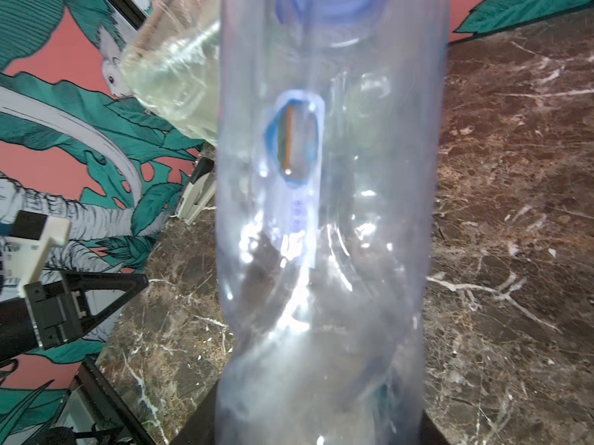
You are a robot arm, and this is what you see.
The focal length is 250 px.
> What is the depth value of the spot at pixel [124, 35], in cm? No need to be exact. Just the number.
63
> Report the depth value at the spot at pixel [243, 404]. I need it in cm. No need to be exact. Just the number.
7
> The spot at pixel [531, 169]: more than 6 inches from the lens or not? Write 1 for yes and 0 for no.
1
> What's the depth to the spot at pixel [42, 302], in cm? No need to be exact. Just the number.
26
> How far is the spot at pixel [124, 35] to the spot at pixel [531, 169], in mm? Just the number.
852
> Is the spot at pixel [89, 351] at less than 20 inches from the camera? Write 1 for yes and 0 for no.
0
